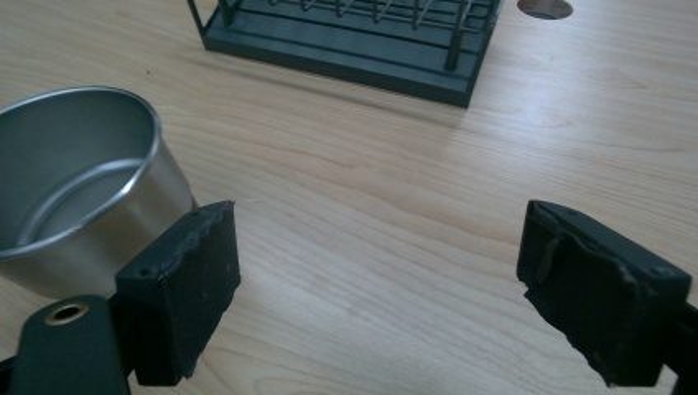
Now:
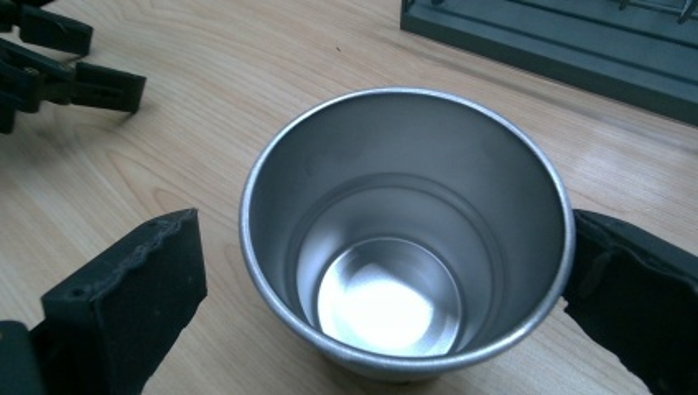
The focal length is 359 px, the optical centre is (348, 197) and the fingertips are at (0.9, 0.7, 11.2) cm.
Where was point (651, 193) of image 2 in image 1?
[376, 150]
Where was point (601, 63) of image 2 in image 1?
[361, 61]
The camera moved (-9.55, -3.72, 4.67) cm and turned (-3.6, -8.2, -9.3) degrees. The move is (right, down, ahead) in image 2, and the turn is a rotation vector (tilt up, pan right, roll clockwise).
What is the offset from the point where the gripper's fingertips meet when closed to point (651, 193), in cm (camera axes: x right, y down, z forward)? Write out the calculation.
Same point in image 1: (376, 150)
Lens distortion: small
Corrected for the turn = (376, 150) rotated by (3.6, 8.2, 9.3) degrees = (438, 135)
Parallax in x = 438 − 651 = -213 px
Pixels from centre = 438 − 348 = 90 px
Depth = (focal length × move right − pixels from centre × move ahead) ÷ parallax = (359 × (-9.55) − 90 × 4.67) ÷ (-213) = (-3428.45 − 420.3) ÷ (-213) = -3848.75 ÷ (-213) = 18.1 cm
Right of the camera = (x − centre x) × depth ÷ focal length = (651 − 348) × 18.1 ÷ 359 = 15.3 cm
Down from the camera = (y − centre y) × depth ÷ focal length = (193 − 197) × 18.1 ÷ 359 = -0.2 cm
Offset = (right, down, depth) − fingertips = (15.3, -0.2, 18.1) − (0.9, 0.7, 11.2) = (14.4, -0.9, 6.9) cm
Between the fingers? no
